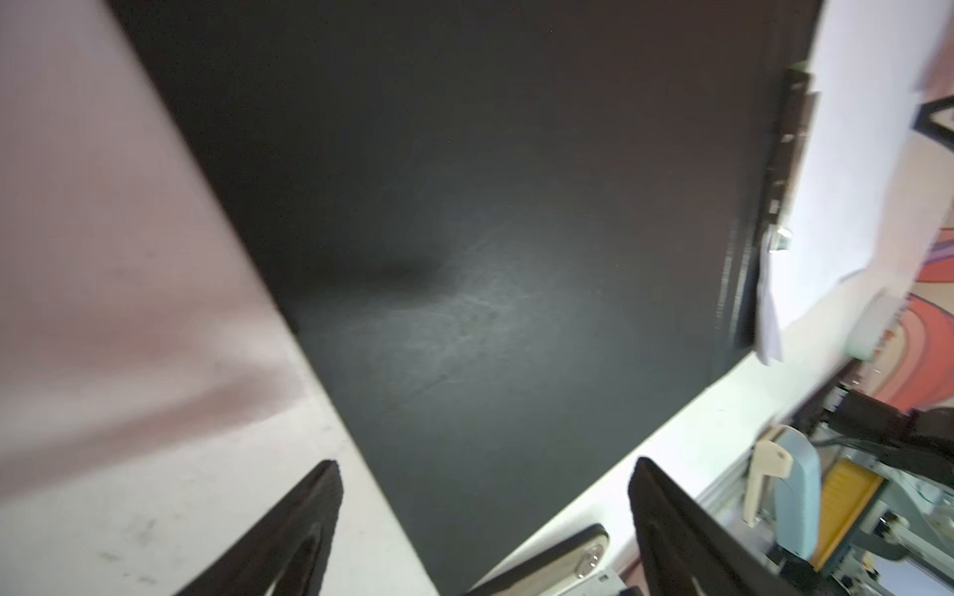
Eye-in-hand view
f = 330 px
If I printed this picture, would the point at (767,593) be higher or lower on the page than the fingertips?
lower
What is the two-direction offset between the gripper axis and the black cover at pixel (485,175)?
right by 0.1 inches and up by 2.8 inches
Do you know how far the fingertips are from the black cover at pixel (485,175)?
3.5 inches
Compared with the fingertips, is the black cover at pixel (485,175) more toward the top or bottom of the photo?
top
